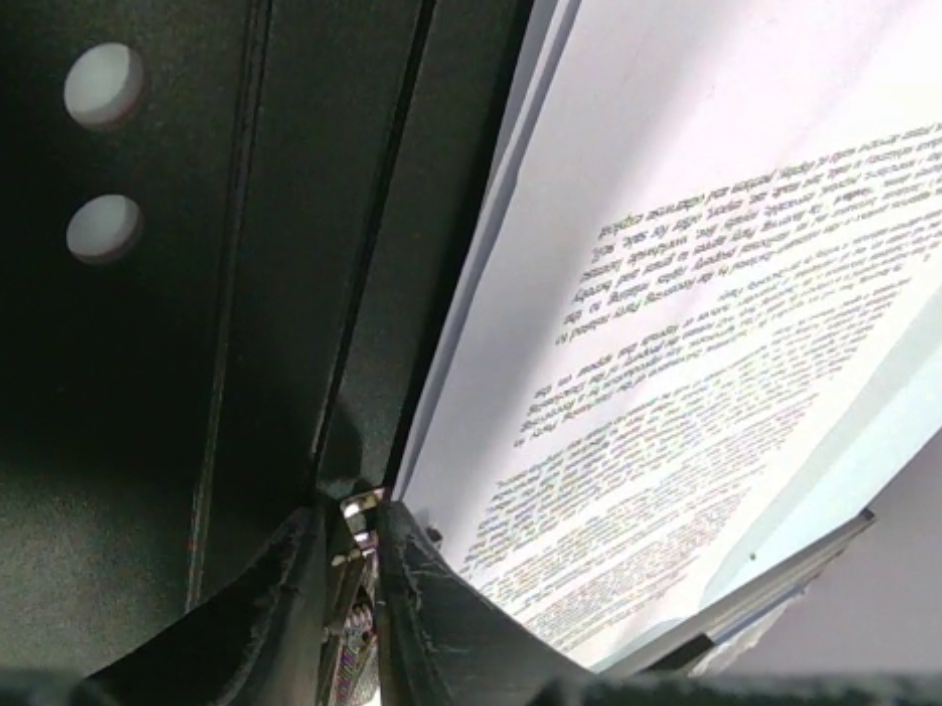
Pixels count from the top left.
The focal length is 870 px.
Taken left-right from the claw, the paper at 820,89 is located 8.1 centimeters to the right.
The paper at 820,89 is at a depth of 14.5 centimeters.
